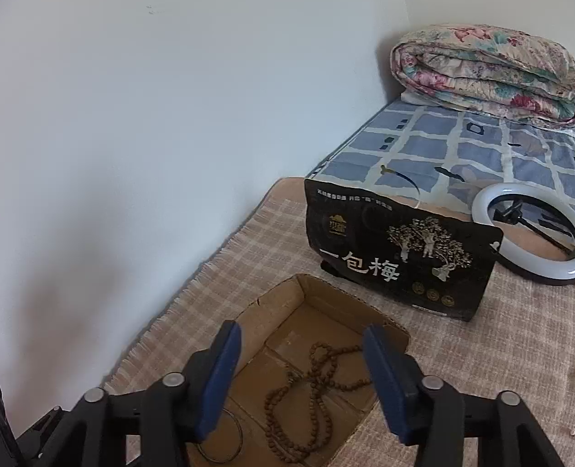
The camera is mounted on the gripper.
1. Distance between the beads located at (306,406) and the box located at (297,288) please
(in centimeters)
14.7 cm
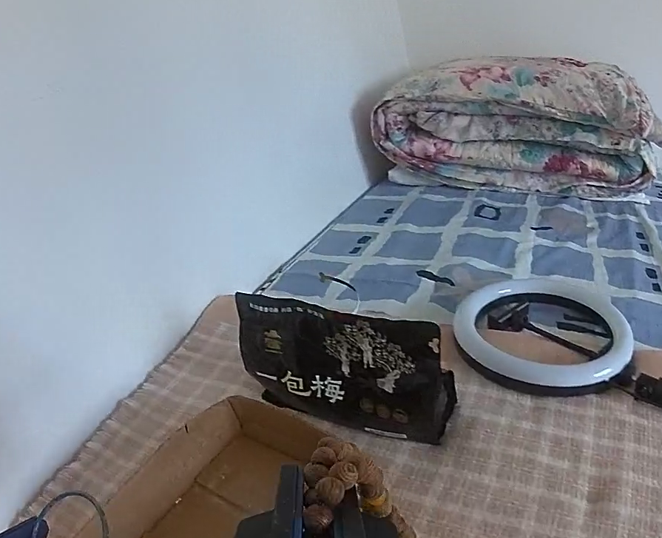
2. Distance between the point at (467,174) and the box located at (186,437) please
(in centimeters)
94.5 cm
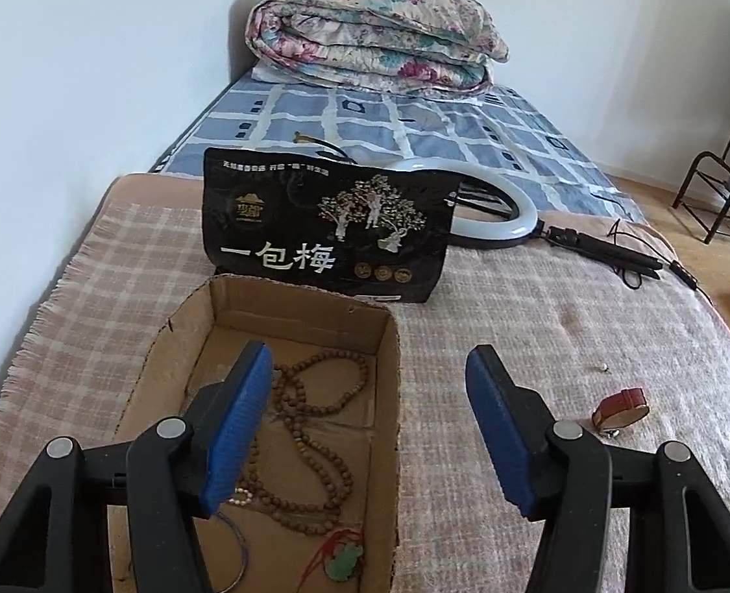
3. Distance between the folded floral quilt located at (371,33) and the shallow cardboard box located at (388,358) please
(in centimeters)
96.1 cm
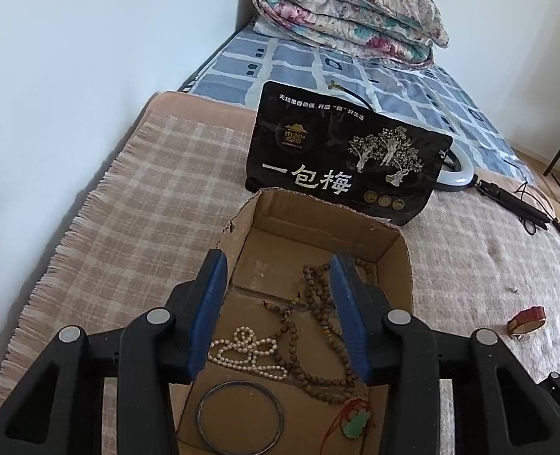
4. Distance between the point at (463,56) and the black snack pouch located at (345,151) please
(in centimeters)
156.4 cm
